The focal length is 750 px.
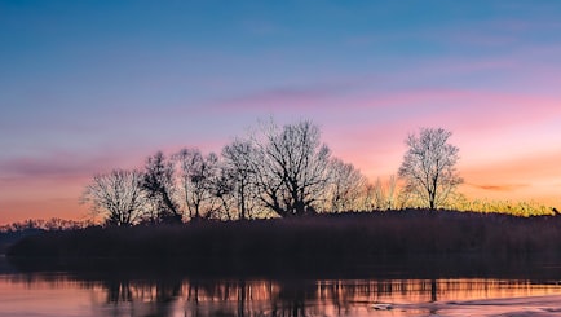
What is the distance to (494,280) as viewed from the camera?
72.6 feet

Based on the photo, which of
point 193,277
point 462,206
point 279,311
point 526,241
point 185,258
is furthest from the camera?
point 462,206

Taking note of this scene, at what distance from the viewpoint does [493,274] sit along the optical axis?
2468 centimetres

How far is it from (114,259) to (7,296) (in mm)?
30481

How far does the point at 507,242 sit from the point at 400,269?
1177cm

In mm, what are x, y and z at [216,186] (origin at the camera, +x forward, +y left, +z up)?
(69049, 5630, -2657)

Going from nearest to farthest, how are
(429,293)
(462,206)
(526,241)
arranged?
(429,293) < (526,241) < (462,206)

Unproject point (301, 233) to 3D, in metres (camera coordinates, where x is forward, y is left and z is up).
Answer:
(40.94, -1.21, -4.12)

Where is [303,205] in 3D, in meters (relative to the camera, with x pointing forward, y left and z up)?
(61.86, -1.94, -3.88)

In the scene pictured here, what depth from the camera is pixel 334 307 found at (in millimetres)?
15374

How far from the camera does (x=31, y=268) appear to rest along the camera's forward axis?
42.8 metres

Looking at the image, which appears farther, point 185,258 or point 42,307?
point 185,258

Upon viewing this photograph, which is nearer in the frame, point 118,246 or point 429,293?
point 429,293

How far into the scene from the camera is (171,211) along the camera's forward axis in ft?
244

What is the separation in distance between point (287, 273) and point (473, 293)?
1159cm

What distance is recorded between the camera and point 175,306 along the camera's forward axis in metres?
16.7

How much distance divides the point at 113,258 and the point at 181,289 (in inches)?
1276

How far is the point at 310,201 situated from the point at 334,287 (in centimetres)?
4171

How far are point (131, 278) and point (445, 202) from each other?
40405mm

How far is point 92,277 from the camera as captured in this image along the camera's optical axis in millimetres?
30064

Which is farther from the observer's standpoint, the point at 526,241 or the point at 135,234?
the point at 135,234

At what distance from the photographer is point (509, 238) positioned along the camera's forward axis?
38892mm

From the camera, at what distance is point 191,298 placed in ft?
61.0
